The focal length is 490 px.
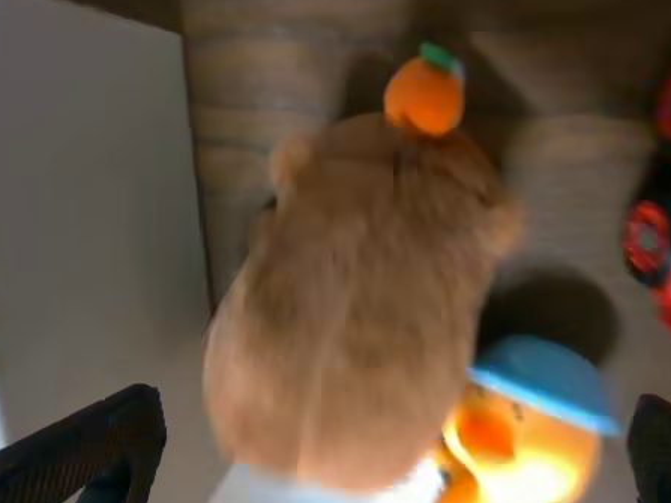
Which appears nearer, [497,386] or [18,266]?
[18,266]

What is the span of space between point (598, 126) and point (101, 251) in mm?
162

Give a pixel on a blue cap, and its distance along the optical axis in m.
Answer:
(545, 377), 0.146 m

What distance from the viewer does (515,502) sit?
15.1 cm

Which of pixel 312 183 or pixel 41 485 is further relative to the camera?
pixel 312 183

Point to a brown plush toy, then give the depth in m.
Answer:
(362, 298), 0.116 m

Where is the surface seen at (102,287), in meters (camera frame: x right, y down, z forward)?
(-0.064, 0.010, 0.143)

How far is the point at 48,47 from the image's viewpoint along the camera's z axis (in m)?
0.12

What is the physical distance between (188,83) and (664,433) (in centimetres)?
18.3

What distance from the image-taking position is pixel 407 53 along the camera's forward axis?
0.17 m

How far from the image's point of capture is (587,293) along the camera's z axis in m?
0.17

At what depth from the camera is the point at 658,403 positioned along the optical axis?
0.265 feet

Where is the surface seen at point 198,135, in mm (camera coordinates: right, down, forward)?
(-51, -44, 193)

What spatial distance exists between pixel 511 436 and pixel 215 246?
13.1cm

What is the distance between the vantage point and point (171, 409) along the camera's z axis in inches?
6.89

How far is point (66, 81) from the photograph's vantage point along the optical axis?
130 millimetres

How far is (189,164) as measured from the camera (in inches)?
7.47

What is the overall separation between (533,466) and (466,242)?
7.4 centimetres

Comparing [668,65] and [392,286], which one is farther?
[668,65]
